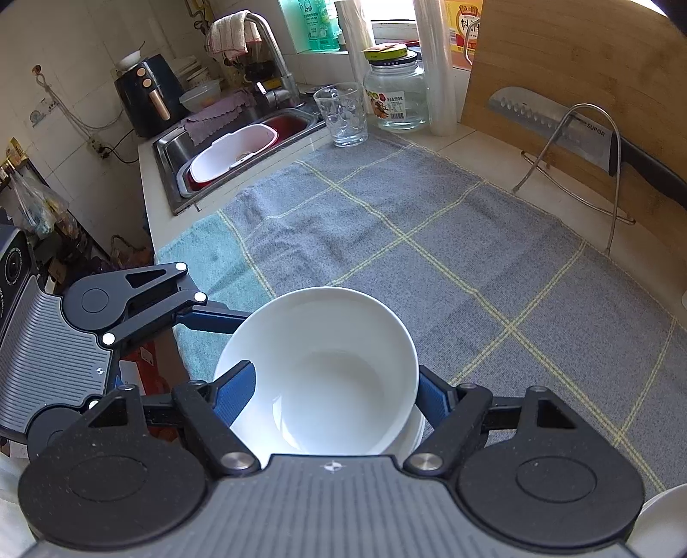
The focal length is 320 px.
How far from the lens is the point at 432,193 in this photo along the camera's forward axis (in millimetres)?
376

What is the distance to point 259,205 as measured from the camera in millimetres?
438

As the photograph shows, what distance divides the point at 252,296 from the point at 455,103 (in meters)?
0.43

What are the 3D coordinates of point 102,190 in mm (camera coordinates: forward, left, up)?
(1527, 1399, 633)

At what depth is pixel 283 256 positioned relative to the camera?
14.75 inches

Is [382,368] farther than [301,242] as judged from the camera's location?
No

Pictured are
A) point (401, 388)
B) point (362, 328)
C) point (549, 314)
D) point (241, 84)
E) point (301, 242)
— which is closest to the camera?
point (401, 388)

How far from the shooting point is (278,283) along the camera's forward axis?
0.35m

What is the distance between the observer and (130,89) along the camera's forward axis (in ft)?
2.71

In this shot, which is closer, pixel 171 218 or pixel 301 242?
pixel 301 242

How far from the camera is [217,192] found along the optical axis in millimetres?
530

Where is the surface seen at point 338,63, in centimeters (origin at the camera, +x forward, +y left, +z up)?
(64.6, -2.0, 57.2)

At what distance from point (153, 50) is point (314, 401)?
2087 millimetres

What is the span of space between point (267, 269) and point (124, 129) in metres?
1.76

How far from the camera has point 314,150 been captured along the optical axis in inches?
20.43

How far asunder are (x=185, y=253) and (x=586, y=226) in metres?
0.54

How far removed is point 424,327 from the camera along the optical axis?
277 millimetres

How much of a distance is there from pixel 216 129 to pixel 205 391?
3.705ft

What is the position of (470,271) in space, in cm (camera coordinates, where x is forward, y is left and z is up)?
(29.8, -13.9, 2.3)

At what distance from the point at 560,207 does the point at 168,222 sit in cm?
61.7

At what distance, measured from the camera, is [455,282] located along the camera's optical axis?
295 millimetres

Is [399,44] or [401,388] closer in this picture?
[401,388]

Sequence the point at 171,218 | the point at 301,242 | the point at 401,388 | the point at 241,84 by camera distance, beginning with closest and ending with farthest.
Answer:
the point at 401,388 → the point at 301,242 → the point at 171,218 → the point at 241,84
